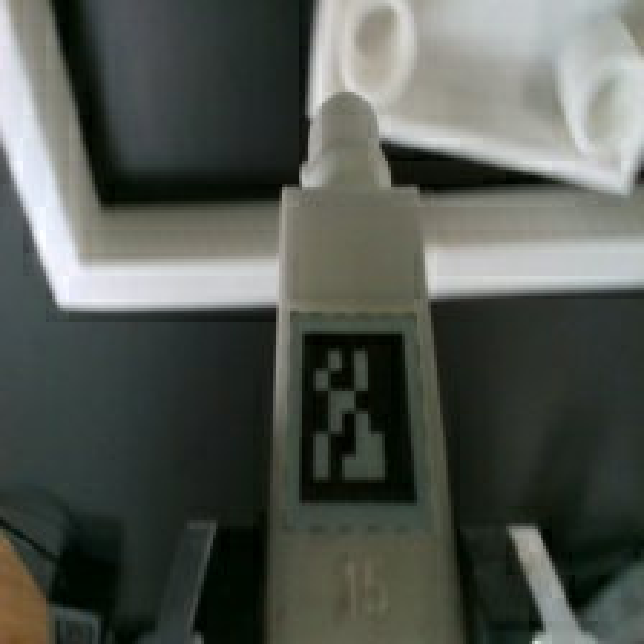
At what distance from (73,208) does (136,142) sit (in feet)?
0.13

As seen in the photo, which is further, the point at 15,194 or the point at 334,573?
the point at 15,194

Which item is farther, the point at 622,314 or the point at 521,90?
the point at 622,314

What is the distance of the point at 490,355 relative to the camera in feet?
1.09

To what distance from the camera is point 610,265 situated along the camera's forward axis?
257 millimetres

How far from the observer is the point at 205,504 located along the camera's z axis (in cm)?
41.4

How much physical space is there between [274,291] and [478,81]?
5.07 inches

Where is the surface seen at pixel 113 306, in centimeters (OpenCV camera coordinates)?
(-12.8, -0.4, 27.3)

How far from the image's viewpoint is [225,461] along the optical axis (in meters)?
0.39

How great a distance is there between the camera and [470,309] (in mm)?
312

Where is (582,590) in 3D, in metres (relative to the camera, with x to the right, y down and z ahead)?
(0.274, 0.166, 0.489)

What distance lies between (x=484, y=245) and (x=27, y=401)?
0.34 meters

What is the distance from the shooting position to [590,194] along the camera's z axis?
261mm

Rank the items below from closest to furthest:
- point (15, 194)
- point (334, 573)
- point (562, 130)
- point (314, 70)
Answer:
point (334, 573)
point (314, 70)
point (562, 130)
point (15, 194)

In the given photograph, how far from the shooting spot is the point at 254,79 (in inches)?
9.56

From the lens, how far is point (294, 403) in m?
0.09

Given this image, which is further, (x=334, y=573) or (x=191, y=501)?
(x=191, y=501)

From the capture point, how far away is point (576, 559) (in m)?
0.46

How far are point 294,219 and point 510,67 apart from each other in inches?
7.18

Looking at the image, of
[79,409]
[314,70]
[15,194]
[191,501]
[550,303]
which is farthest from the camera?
[191,501]

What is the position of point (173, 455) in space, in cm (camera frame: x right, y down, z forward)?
(-12.9, 6.6, 38.3)

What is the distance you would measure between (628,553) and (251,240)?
0.43m

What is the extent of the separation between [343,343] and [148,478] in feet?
1.17
